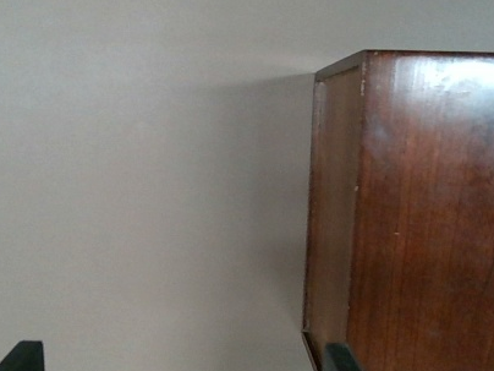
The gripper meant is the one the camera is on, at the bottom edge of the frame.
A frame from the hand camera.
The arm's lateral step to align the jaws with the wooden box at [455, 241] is 0.215 m to the right.
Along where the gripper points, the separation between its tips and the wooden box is 0.236 m.
